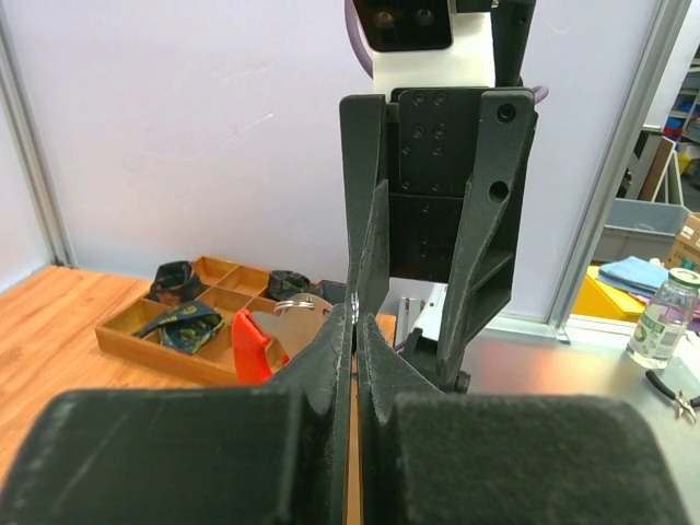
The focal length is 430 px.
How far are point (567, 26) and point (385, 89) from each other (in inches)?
21.54

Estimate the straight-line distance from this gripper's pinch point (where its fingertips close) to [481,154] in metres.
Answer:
0.09

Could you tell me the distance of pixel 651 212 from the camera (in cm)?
205.9

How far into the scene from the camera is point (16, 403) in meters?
0.56

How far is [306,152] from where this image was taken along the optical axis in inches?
28.94

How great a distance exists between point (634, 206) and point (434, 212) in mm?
2286

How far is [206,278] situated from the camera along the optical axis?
2.755ft

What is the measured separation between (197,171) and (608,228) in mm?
1776

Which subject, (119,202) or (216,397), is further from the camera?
(119,202)

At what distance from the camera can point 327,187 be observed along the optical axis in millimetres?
760

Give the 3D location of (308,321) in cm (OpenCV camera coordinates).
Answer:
(-1.8, 2.1, 16.4)

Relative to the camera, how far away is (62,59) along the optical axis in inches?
28.31

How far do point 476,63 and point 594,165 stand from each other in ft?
1.94

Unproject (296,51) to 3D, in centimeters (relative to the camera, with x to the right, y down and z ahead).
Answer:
(-9.3, -33.5, 66.3)

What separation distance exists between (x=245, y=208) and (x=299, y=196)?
0.11 metres

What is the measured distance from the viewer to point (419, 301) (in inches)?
33.46

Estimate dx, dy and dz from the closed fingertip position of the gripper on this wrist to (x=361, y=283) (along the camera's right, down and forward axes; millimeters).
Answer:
(3, -11, 36)

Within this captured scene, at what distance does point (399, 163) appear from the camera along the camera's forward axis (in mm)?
212

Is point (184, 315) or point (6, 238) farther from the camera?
point (6, 238)

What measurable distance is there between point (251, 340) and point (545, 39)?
640mm

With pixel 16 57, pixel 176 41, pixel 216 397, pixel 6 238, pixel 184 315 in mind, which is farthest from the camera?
pixel 6 238

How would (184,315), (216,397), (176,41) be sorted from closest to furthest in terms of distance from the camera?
(216,397) < (184,315) < (176,41)

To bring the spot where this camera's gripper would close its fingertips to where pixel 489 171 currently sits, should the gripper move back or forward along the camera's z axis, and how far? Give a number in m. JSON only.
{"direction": "forward", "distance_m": 0.027}

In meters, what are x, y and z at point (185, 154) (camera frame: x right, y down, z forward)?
(-0.310, -0.202, 0.768)

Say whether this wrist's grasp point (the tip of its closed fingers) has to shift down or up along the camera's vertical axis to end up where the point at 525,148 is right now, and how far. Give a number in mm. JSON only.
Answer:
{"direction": "up", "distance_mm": 67}

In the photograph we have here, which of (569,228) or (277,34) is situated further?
(569,228)

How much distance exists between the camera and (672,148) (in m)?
3.30
